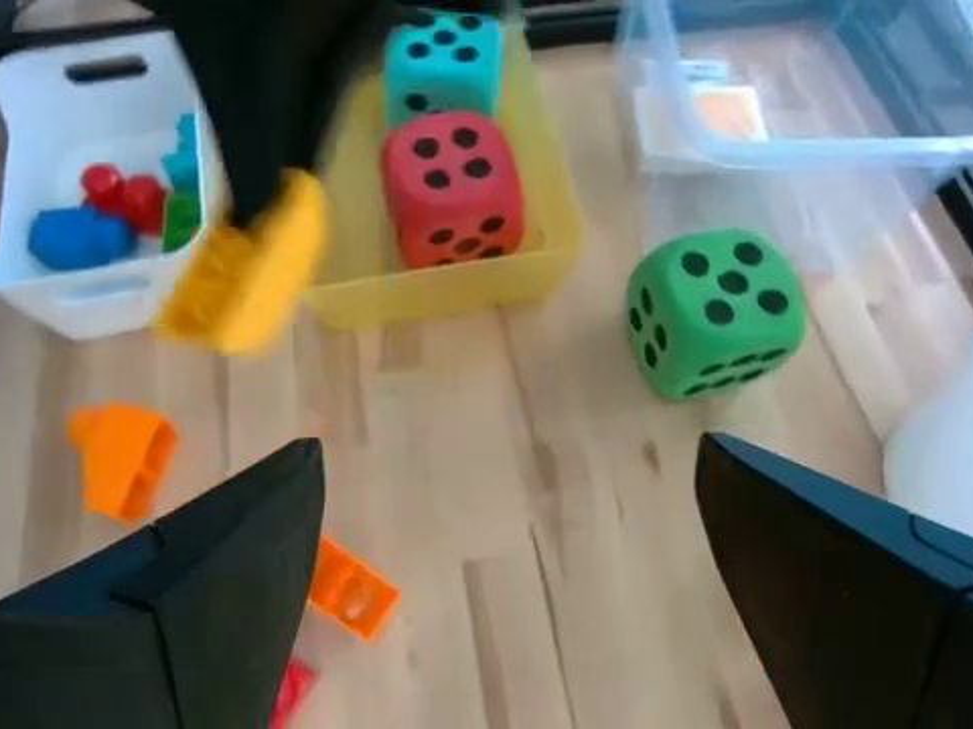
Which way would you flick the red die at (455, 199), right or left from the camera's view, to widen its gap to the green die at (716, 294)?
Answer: left
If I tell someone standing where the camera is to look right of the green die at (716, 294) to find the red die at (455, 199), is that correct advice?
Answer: no
